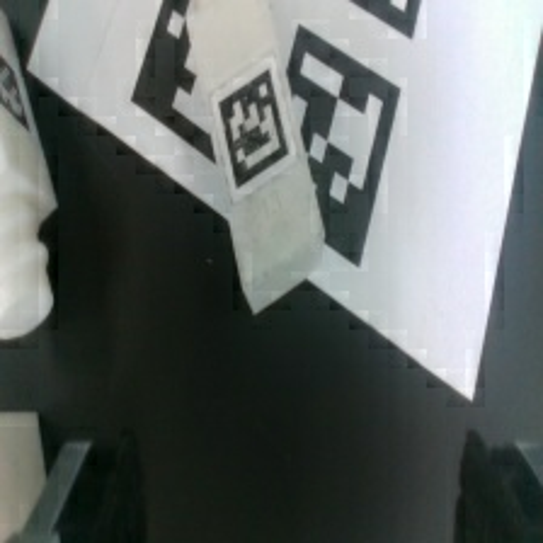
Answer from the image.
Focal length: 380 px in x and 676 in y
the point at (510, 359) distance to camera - 14.8 cm
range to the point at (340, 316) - 15.4 cm
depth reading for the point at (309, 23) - 16.9 cm
